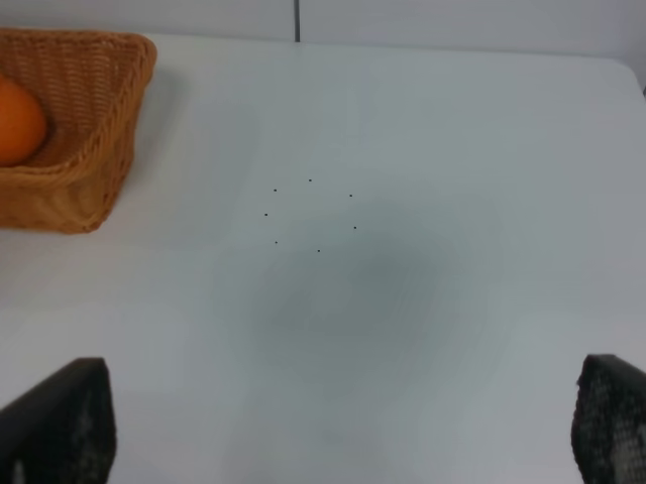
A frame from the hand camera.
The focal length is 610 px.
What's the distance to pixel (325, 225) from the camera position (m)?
Approx. 0.509 m.
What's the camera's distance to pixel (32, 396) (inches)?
Approx. 3.9 in.
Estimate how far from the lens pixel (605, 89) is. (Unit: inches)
Approx. 24.8 in.
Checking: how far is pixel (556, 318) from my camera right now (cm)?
Approx. 45.0 cm.
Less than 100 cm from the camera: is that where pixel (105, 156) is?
Yes.
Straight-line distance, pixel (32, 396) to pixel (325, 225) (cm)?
Approx. 41.6 cm.
